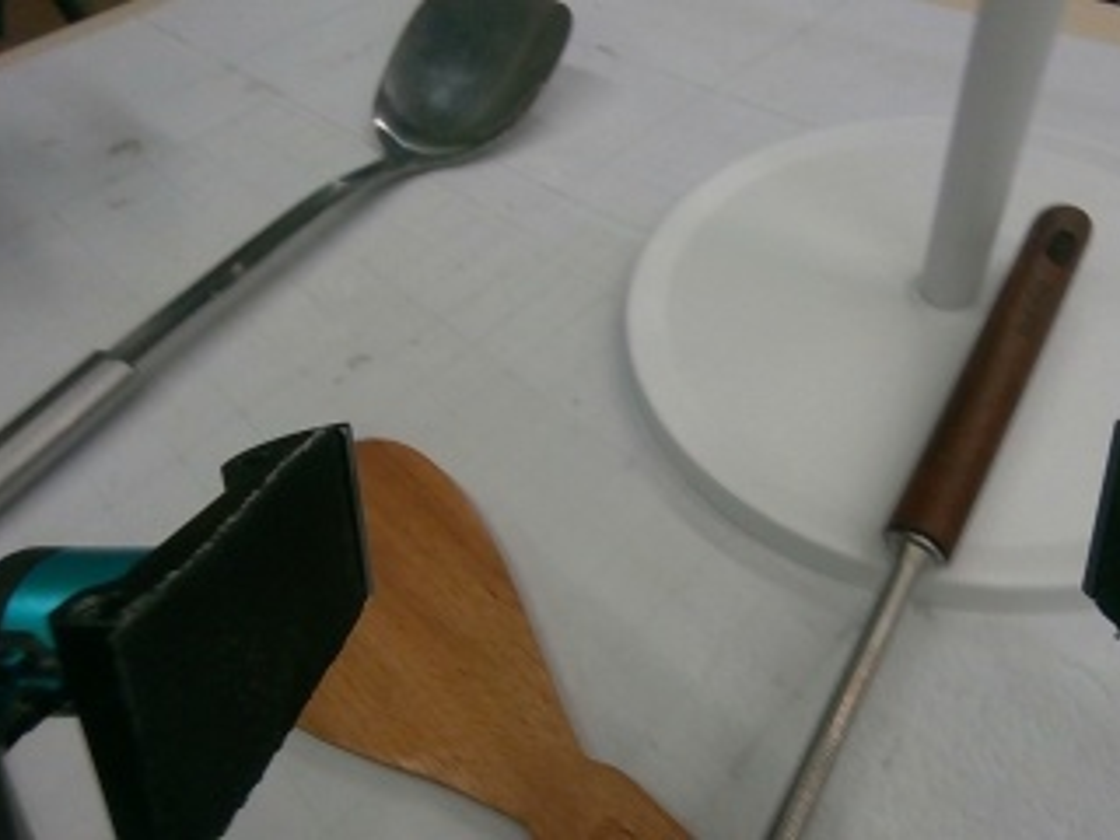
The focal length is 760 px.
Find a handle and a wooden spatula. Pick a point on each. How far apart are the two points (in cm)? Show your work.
Handle: pixel (946, 481), depth ≈ 17.8 cm
Wooden spatula: pixel (435, 701), depth ≈ 17.9 cm
Offset across the image ≈ 13.1 cm
Depth offset = 17.9 − 17.8 = 0.1 cm
Distance = √(offset across the image² + depth offset²) = √(13.1² + 0.1²) = 13.1 cm
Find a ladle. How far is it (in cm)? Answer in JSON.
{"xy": [477, 54], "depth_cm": 34.2}
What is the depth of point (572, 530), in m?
0.215
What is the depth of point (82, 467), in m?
0.251
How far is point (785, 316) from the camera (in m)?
0.244
